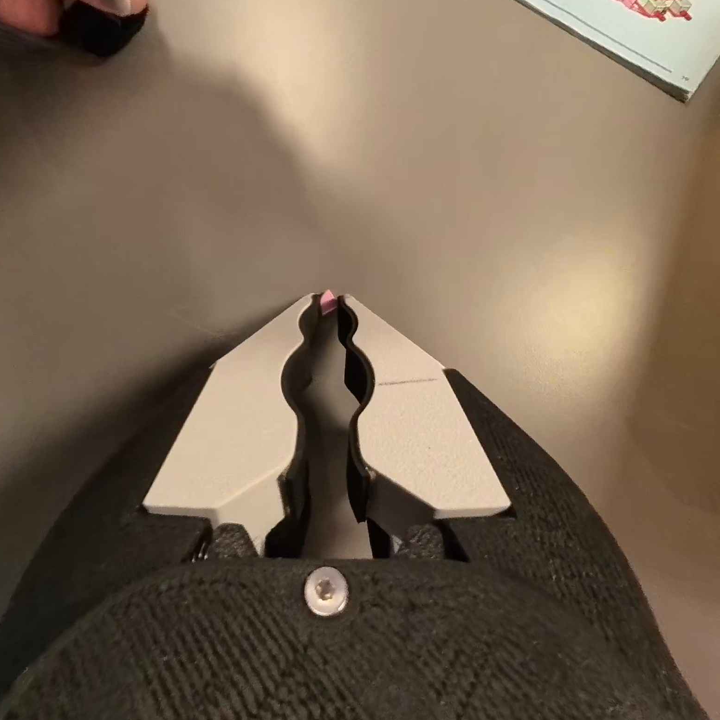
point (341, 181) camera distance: 0.160m
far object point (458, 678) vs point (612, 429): point (612, 429)
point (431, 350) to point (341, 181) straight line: 0.084m
